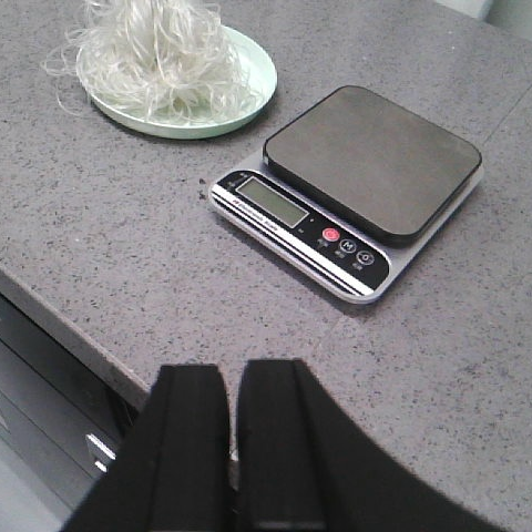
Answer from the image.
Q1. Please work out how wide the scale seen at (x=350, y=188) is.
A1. approximately 141 mm

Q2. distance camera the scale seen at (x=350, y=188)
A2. approximately 401 mm

